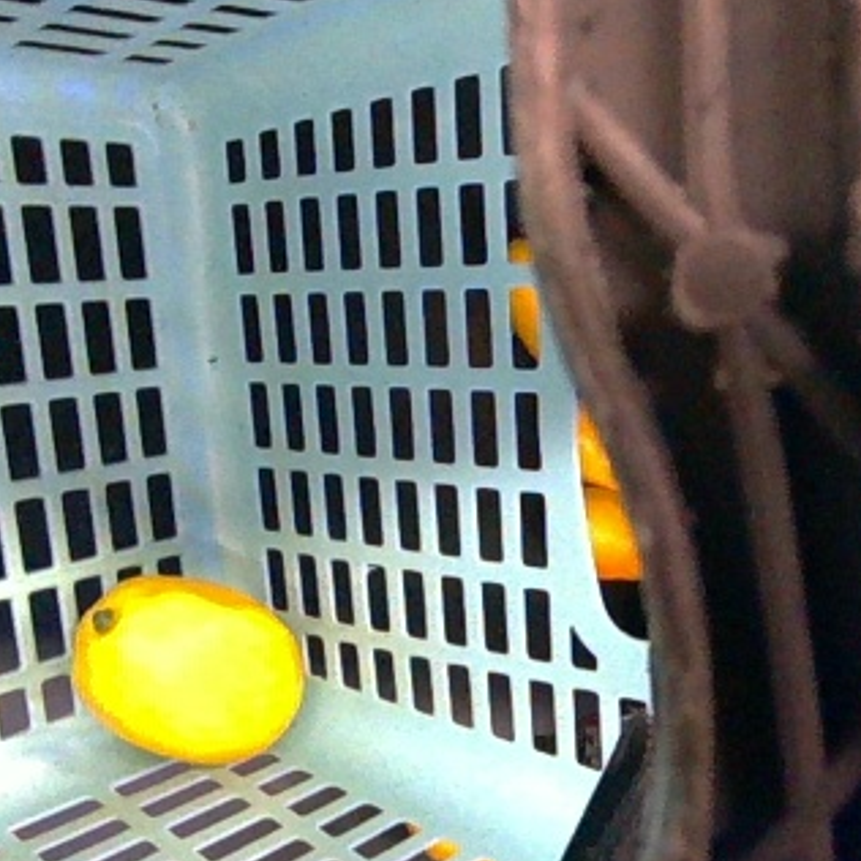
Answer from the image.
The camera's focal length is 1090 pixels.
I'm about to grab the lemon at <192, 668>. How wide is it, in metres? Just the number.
0.067

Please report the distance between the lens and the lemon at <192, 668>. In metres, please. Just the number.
0.316

